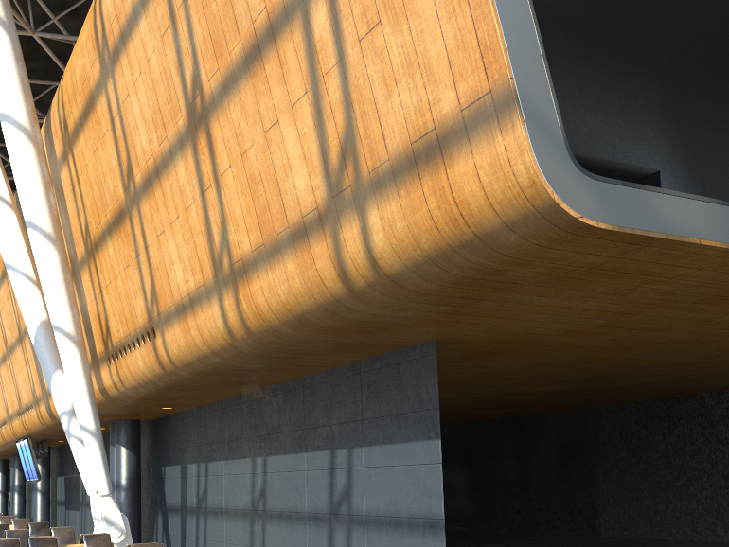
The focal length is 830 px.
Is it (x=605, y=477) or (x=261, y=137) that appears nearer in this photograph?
(x=261, y=137)

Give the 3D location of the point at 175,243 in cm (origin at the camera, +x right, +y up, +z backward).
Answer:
(-225, 35, -1002)

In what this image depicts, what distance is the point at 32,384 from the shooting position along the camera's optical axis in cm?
2017

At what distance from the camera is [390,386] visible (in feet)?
31.1

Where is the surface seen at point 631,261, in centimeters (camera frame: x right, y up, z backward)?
(184, 7, -591)

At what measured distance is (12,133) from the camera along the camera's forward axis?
13.5 meters

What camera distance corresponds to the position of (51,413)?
18.9m

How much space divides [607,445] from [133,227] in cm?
1382

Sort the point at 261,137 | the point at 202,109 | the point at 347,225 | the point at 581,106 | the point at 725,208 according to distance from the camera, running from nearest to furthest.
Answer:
1. the point at 725,208
2. the point at 347,225
3. the point at 261,137
4. the point at 202,109
5. the point at 581,106

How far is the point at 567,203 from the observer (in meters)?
5.01

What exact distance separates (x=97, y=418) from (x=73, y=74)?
563cm

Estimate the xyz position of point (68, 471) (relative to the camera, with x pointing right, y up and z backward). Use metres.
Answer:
(-9.58, -6.37, -26.14)

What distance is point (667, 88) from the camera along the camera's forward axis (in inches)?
596

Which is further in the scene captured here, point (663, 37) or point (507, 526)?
point (507, 526)

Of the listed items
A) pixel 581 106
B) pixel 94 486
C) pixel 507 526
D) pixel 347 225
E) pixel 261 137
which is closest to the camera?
pixel 347 225

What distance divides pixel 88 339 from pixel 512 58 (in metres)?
11.3

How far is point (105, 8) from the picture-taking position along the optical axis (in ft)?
34.9

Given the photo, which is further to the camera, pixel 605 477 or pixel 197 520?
pixel 605 477

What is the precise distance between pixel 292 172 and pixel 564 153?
288 cm

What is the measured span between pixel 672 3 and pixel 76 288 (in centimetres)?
1064

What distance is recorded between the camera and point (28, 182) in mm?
13582

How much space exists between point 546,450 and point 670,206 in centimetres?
1784

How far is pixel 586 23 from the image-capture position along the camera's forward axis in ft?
45.2
